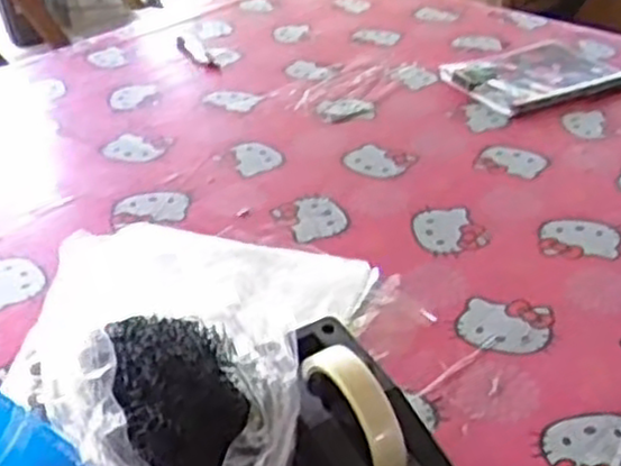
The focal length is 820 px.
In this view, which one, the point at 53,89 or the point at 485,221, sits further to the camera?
the point at 53,89

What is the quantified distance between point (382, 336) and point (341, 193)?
0.234 meters

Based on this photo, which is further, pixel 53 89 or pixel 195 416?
pixel 53 89

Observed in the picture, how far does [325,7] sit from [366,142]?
536 mm

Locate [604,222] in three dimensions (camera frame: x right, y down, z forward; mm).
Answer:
(297, -10, 821)

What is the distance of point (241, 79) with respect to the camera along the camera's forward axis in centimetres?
116.4

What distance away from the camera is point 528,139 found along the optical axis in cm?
101.0

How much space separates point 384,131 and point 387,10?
0.498 meters

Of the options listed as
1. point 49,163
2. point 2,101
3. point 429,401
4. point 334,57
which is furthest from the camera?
point 334,57

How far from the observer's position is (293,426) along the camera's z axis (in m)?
0.494

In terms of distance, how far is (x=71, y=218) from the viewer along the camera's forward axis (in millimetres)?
871

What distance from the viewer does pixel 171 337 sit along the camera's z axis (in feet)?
1.797

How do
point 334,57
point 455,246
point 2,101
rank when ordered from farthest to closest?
point 334,57
point 2,101
point 455,246

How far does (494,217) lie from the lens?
846 millimetres

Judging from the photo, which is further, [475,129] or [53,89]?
[53,89]

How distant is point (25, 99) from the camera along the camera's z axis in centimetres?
111.4

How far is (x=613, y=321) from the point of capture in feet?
2.350

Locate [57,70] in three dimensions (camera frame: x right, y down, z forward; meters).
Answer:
(-0.364, -0.235, 1.203)

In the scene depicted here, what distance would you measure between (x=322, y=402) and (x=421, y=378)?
18.0 cm

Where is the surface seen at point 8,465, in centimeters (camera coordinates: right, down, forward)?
(-17.3, 13.4, 48.0)

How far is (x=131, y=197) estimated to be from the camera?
0.908 m

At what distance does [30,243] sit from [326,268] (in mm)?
303

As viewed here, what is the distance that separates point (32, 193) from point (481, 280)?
493 mm
